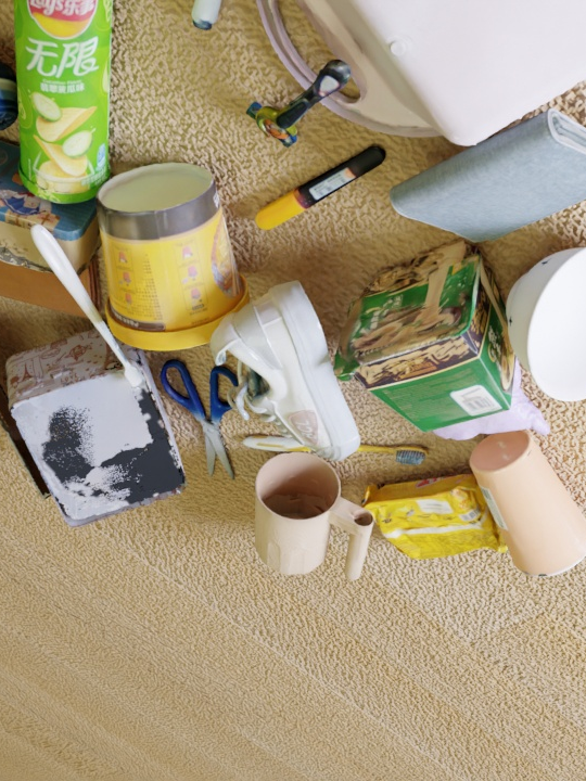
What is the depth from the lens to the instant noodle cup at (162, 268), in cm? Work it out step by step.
Opposite edges: (171, 162), (171, 351)
Actual size parallel to the image plane ≈ 15.0 cm
Size in the image = 351 − 162 = 189 px
Focal length ≈ 1000 px
Distance = focal length × actual size ÷ size in the image = 1000 × 15.0 ÷ 189 = 79.4 cm
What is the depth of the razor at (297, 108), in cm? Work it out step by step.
Opposite edges: (339, 59), (265, 133)
Actual size parallel to the image plane ≈ 7.1 cm
Size in the image = √((339 − 265)² + (133 − 59)²) = 105 px
Distance = focal length × actual size ÷ size in the image = 1000 × 7.1 ÷ 105 = 67.6 cm
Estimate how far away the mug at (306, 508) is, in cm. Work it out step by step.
Opposite edges: (305, 452), (305, 574)
Actual size parallel to the image plane ≈ 12.2 cm
Size in the image = 574 − 452 = 122 px
Distance = focal length × actual size ÷ size in the image = 1000 × 12.2 ÷ 122 = 100.0 cm
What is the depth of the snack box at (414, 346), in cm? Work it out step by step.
Opposite edges: (434, 248), (433, 431)
Actual size parallel to the image plane ≈ 14.2 cm
Size in the image = √((434 − 433)² + (431 − 248)²) = 183 px
Distance = focal length × actual size ÷ size in the image = 1000 × 14.2 ÷ 183 = 77.6 cm
